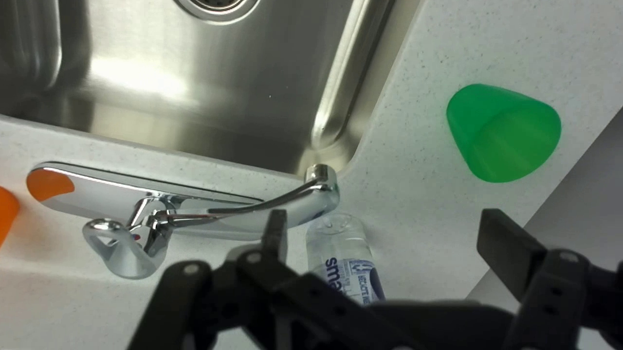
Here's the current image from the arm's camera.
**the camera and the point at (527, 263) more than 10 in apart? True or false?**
false

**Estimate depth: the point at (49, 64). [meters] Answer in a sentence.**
The distance between the lens and the point at (49, 64) is 0.424 m.

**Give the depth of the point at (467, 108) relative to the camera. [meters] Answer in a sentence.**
The point at (467, 108) lies at roughly 0.317 m from the camera.

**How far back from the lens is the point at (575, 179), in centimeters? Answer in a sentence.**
The depth of the point at (575, 179) is 47.4 cm.

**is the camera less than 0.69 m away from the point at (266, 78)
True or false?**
true

